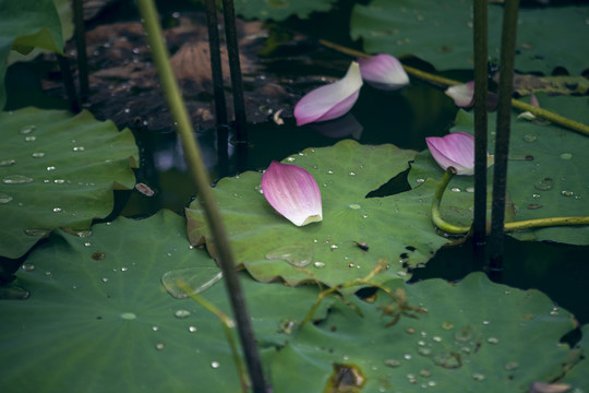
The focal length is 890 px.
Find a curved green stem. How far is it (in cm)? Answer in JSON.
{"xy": [436, 206], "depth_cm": 115.8}
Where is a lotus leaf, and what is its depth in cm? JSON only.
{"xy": [339, 223], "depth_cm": 115.6}
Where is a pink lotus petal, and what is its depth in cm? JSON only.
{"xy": [329, 98], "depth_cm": 144.5}
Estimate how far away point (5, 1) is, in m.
1.137
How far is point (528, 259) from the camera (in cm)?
112.7
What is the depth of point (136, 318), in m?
0.997
